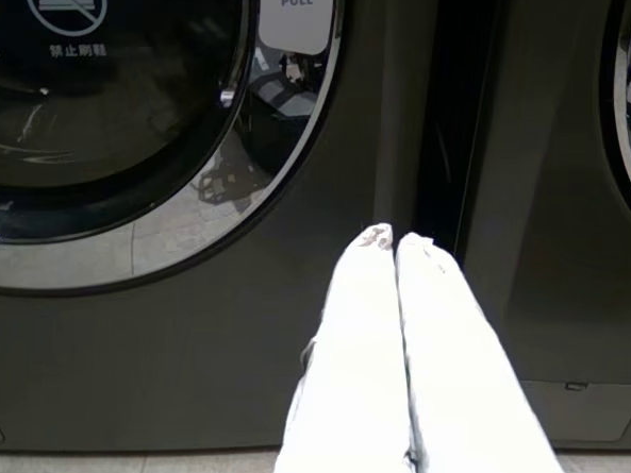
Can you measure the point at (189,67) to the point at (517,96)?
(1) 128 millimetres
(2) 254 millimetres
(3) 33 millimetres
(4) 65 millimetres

2

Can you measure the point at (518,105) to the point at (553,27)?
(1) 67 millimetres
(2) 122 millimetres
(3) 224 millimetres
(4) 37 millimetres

1

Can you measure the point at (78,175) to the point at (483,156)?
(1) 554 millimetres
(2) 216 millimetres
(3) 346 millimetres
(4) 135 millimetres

3

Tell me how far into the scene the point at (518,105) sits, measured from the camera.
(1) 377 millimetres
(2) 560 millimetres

2

